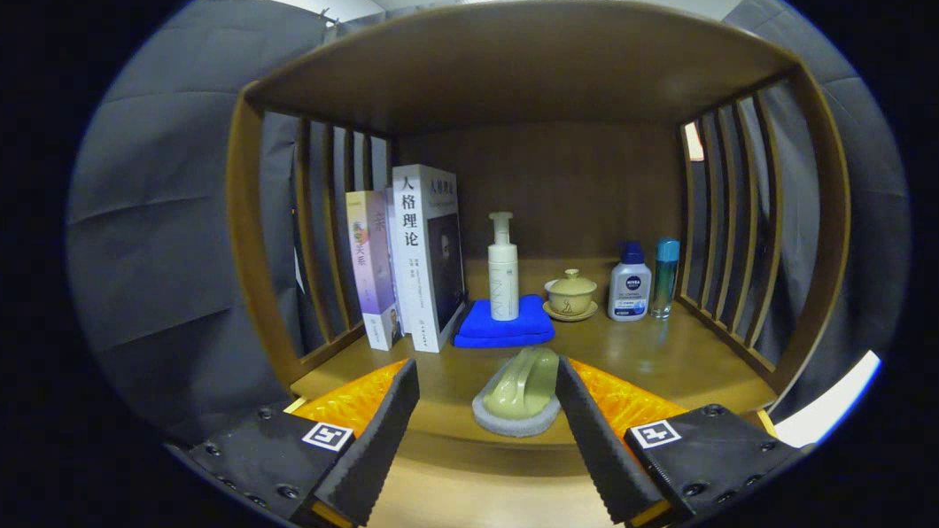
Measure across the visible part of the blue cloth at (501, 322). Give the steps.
True size ≈ 12.1 cm
Edge pixels: (461, 327), (549, 317)
Size in the image = √((549 − 461)² + (327 − 317)²) = 89 px
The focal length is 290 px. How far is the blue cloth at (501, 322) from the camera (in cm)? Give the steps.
Depth = focal length × true size / size in the image = 290 × 12.1 / 89 = 39.4 cm
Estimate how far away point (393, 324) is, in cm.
36.8
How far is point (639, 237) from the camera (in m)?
0.457
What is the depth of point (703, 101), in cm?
25.7
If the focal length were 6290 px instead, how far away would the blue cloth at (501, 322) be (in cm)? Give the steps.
Depth = focal length × true size / size in the image = 6290 × 12.1 / 89 = 855.2 cm
